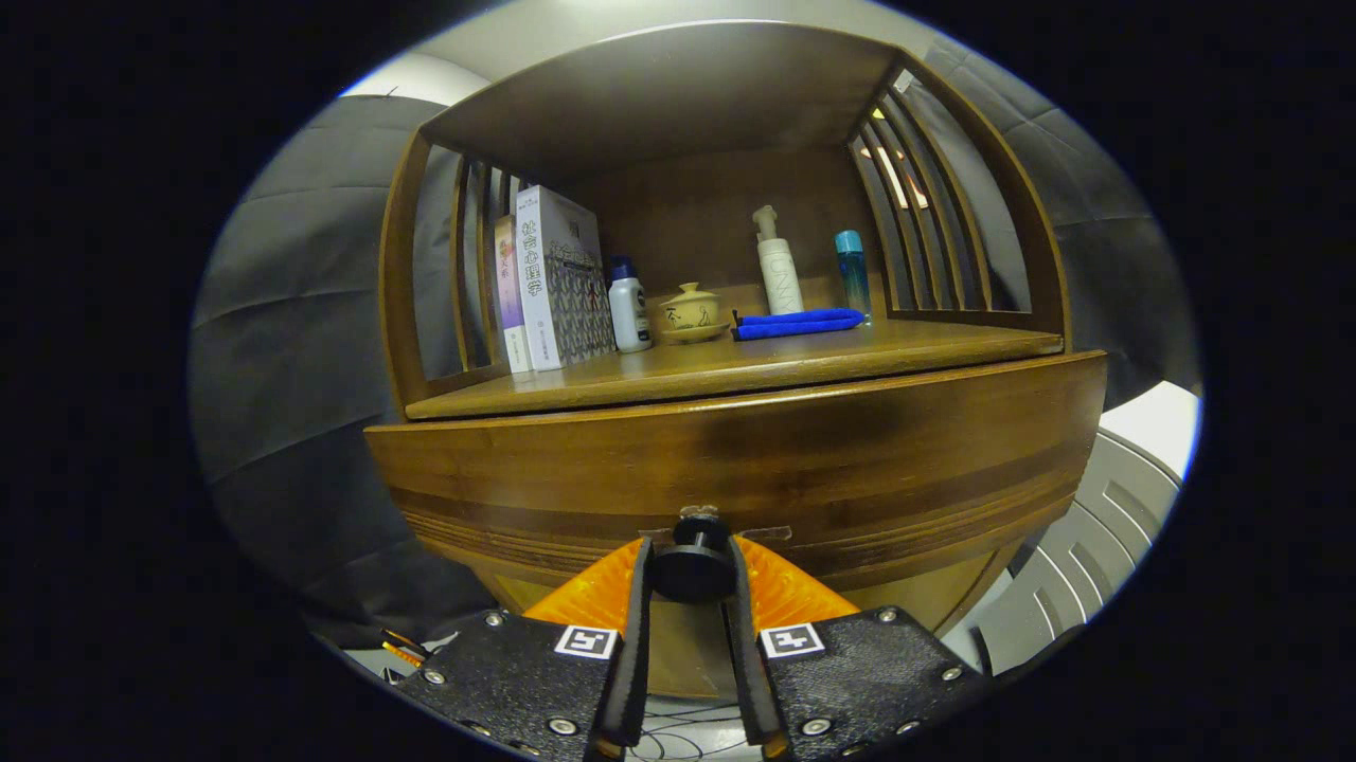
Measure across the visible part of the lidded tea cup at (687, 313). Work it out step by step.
True size ≈ 7.0 cm
Edge pixels: (662, 315), (719, 311)
Size in pixels = sqrt((719 - 662)^2 + (315 - 311)^2) = 57 px
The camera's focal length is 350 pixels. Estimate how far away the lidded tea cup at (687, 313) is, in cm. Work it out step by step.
Distance = focal length * true size / size in pixels = 350 * 7.0 / 57 = 43.0 cm
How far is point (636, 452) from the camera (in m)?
0.162
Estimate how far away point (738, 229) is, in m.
0.480
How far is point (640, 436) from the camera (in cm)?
16.0
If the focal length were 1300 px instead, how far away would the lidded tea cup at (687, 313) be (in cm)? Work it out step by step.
Distance = focal length * true size / size in pixels = 1300 * 7.0 / 57 = 159.6 cm
